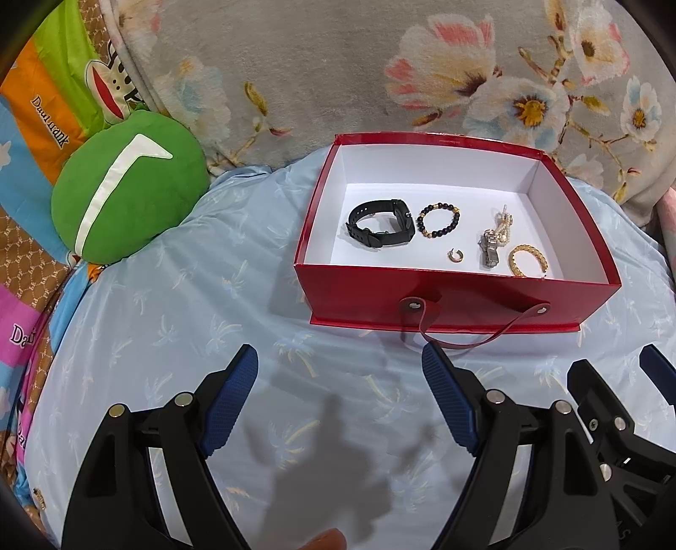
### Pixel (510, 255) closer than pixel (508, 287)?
no

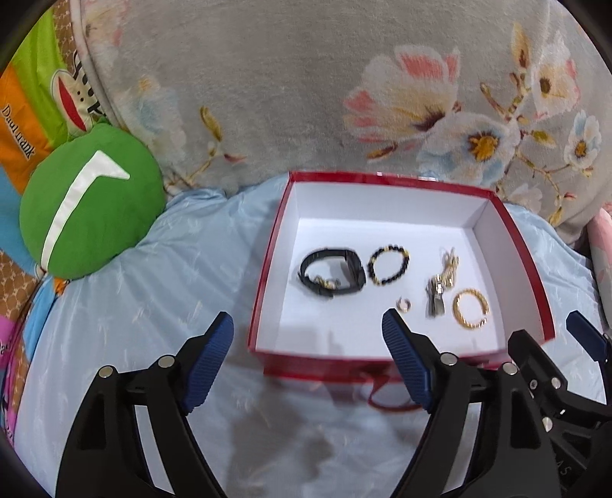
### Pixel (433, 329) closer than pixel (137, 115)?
yes

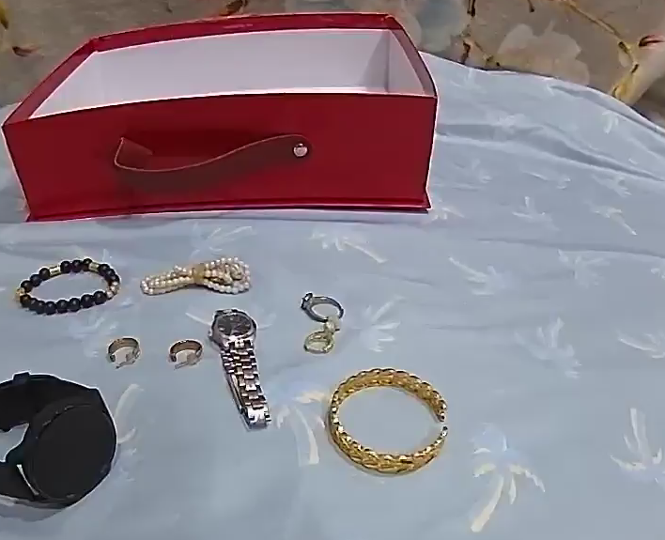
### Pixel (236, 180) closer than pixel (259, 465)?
no

